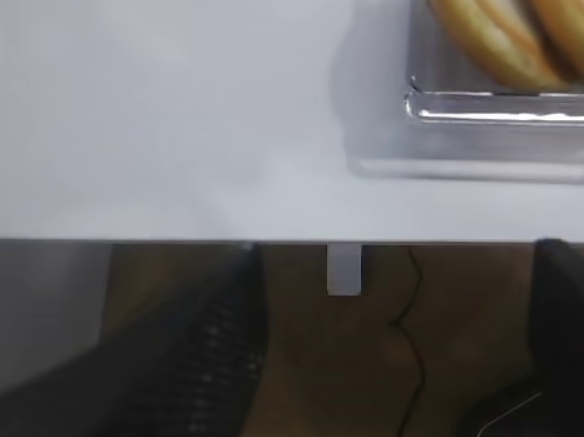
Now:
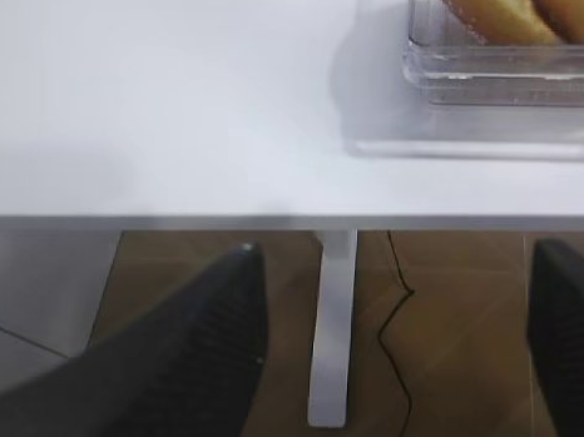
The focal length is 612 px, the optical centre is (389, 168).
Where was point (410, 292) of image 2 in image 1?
hidden
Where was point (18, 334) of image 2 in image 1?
hidden
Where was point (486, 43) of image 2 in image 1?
[489, 85]
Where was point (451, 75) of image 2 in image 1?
[454, 117]
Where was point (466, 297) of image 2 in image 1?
hidden
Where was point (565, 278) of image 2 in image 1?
on the gripper
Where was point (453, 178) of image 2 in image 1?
[457, 201]
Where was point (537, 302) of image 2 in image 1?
on the gripper
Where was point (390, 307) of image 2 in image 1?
hidden
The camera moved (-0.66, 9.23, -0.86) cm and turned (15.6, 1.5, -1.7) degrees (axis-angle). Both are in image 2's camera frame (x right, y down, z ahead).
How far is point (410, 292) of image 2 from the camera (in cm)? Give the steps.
In image 1: hidden, so can't triangulate
Depth: about 101.4 cm
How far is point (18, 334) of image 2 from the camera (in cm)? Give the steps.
In image 1: hidden, so can't triangulate
Depth: about 84.7 cm
